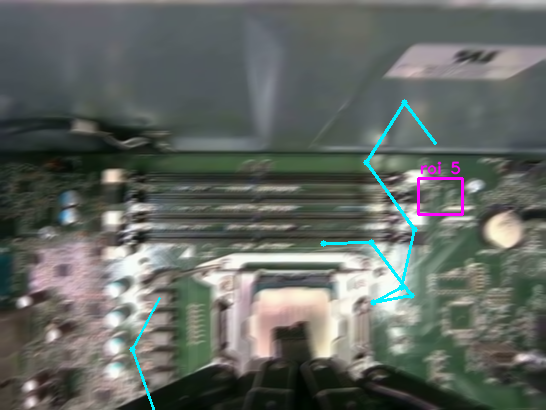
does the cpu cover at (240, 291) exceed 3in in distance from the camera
Yep
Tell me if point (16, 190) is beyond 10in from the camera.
Nope
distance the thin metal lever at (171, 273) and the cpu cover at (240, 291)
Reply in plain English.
That's roughly 1.5in.
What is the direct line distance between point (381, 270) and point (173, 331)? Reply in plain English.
roughly 4.6in
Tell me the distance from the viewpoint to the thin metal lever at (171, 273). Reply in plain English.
Somewhere near 7.0in.
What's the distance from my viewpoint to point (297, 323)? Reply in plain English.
Around 6.7in.
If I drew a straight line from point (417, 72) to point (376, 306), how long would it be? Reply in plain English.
I get 5.4in.
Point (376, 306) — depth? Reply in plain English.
Approximately 7.2in.
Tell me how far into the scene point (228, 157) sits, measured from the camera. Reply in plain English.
7.1in.
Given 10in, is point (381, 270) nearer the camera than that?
Yep
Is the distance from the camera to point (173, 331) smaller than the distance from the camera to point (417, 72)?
Nope
